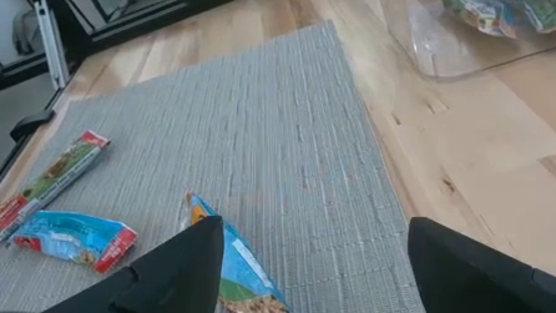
1. Range to pixel x=24, y=38?
Its depth is about 329.3 centimetres.
2. Can you tell me which is farther away, pixel x=160, y=165 or pixel x=187, y=49?
Pixel x=187, y=49, by depth.
3. Work out how much farther pixel x=90, y=145 lies from the camera than pixel x=537, y=24 does.
Pixel x=90, y=145 is farther by 9.3 centimetres.
4. Work out which of pixel x=41, y=97 and pixel x=340, y=21 is closer to the camera.
Pixel x=340, y=21, I think.
5. Find the distance between pixel x=24, y=38 and pixel x=90, y=145.
357.7 centimetres
